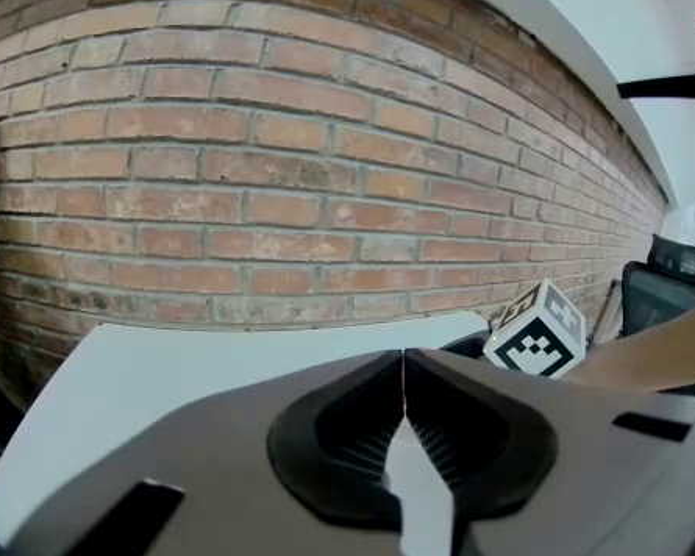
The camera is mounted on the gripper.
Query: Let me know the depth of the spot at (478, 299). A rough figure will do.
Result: 0.54 m.
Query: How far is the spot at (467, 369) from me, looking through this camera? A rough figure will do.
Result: 0.08 m.
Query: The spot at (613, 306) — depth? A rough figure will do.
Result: 0.85 m.
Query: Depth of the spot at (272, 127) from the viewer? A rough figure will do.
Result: 0.31 m.
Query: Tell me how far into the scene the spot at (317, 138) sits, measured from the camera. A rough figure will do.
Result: 0.33 m.
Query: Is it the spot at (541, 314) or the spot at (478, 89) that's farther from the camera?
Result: The spot at (478, 89).
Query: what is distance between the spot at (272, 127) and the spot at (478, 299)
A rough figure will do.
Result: 0.57 m.
